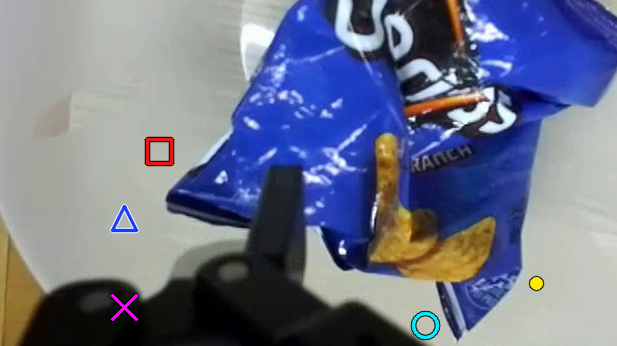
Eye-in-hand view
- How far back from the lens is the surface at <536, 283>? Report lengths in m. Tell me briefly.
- About 0.27 m.
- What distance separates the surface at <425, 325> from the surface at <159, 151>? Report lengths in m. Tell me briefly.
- About 0.11 m apart.
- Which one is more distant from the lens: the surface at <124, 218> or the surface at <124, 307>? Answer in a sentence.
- The surface at <124, 218> is the farther one.
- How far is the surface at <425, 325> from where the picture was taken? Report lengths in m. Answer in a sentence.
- It's roughly 0.28 m from the lens.
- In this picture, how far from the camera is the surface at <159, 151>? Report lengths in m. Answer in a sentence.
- It's roughly 0.26 m from the lens.
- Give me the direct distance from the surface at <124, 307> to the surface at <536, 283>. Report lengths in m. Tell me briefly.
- Straight line: 0.19 m.
